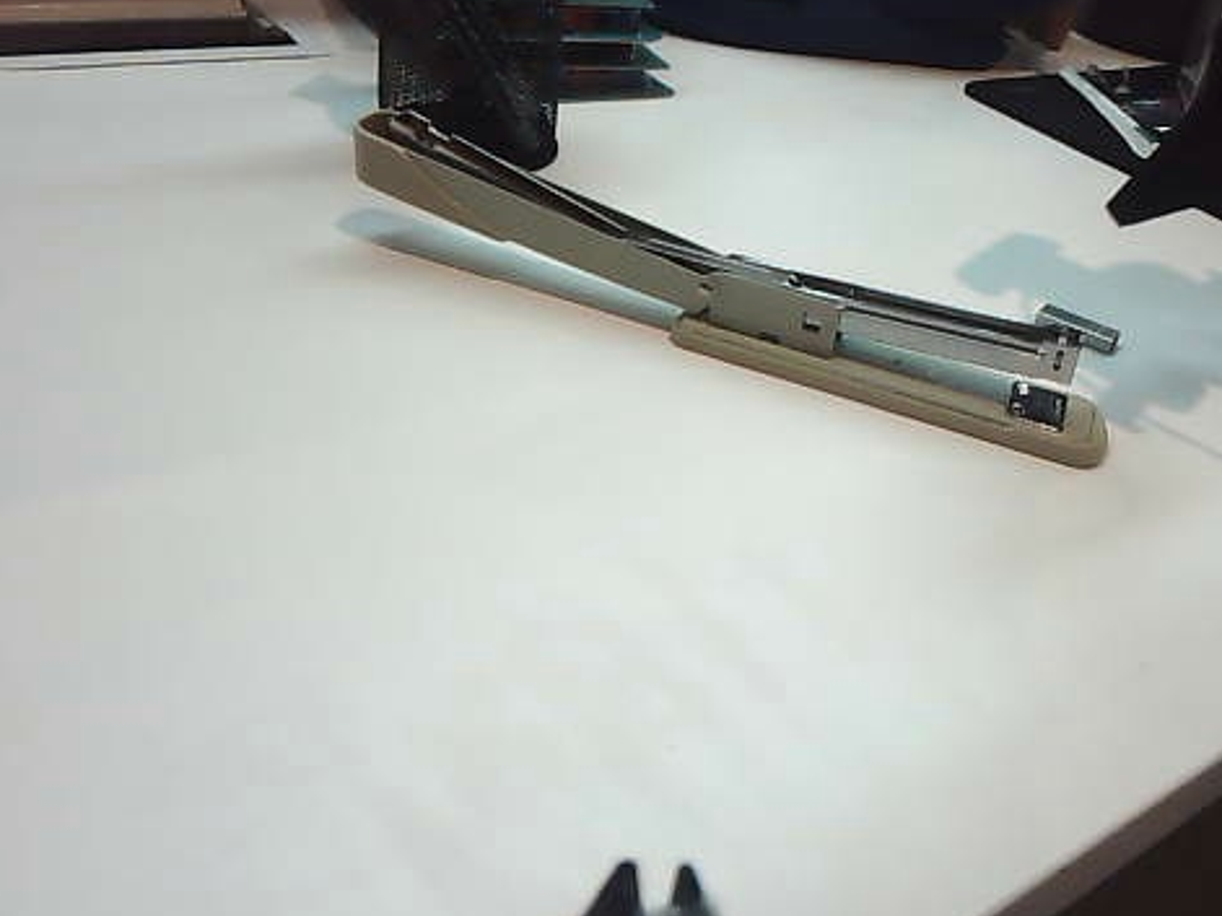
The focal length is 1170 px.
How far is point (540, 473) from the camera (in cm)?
35.8
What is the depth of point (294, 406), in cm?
36.4
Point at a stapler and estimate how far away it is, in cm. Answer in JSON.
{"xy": [961, 369], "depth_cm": 42.9}
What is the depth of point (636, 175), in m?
0.560
